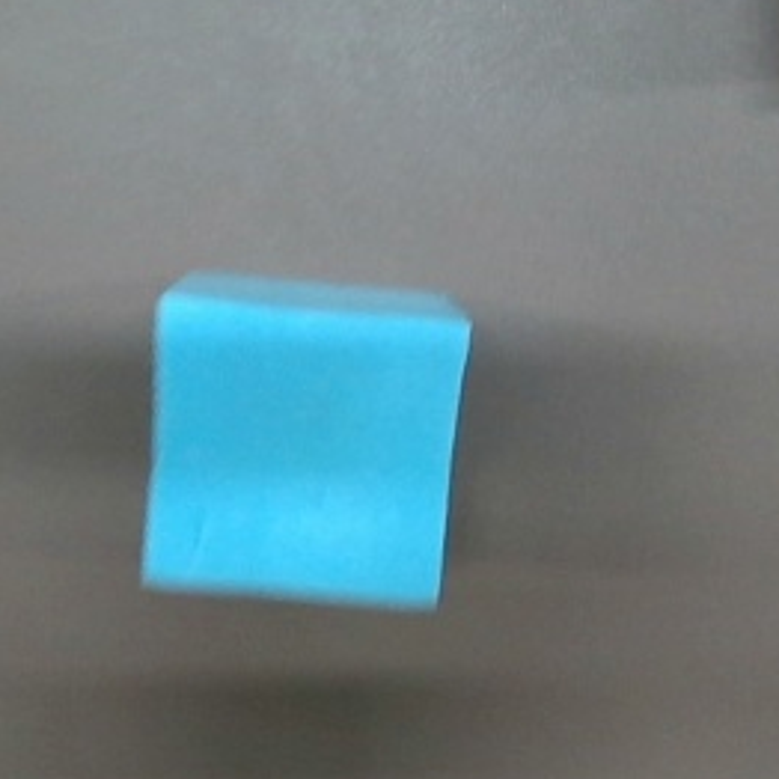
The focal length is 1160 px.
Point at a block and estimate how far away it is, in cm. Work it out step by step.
Location: (307, 441)
Edge pixels: (154, 429), (453, 454)
Apparent size = √((453 − 154)² + (454 − 429)²) = 300 px
Physical size ≈ 5.9 cm
Depth = focal length × physical size / apparent size = 1160 × 5.9 / 300 = 22.8 cm
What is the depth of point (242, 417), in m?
0.227
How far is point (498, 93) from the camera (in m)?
0.266
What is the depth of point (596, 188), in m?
0.273
